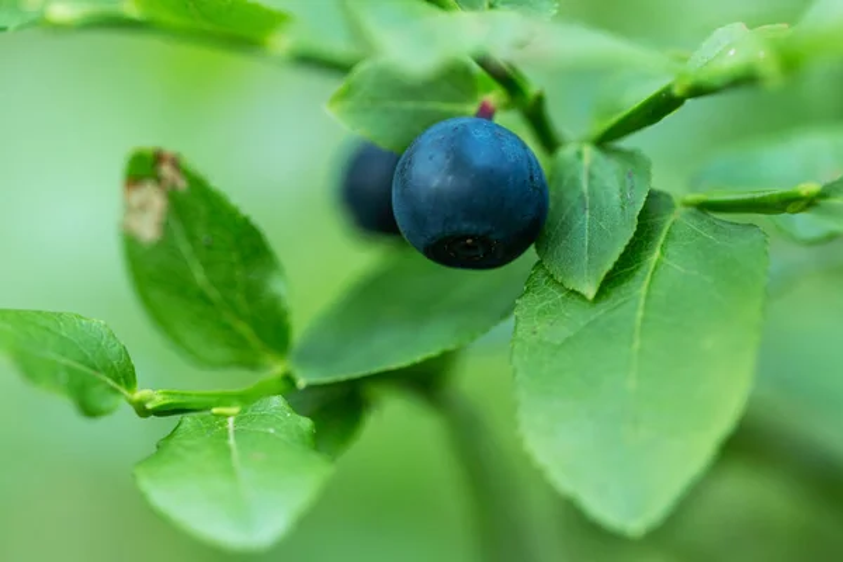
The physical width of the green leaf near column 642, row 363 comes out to 1.2 centimetres.
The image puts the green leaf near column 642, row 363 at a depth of 8.4 centimetres.
